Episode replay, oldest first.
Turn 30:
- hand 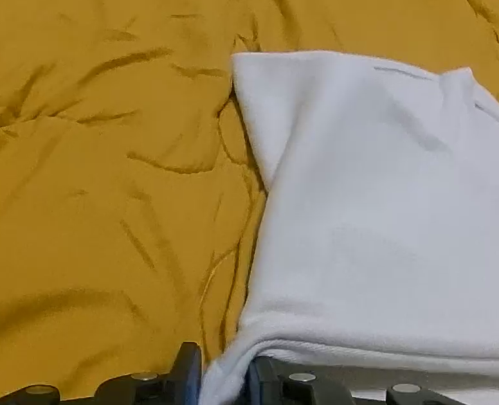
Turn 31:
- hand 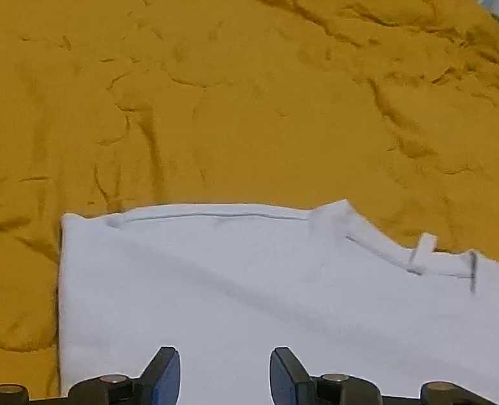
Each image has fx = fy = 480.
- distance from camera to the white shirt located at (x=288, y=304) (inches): 12.0
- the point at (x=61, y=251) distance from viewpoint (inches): 10.5
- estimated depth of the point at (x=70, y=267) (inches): 10.0
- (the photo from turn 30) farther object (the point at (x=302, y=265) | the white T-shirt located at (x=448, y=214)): white T-shirt located at (x=448, y=214)
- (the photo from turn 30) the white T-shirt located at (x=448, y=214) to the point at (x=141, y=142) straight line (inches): 6.1
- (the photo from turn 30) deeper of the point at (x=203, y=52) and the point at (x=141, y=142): point at (x=203, y=52)
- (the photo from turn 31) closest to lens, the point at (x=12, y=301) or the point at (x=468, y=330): point at (x=12, y=301)
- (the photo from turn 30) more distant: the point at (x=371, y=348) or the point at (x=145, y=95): point at (x=145, y=95)
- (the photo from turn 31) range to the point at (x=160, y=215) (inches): 12.5
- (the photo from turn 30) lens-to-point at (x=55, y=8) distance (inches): 10.6
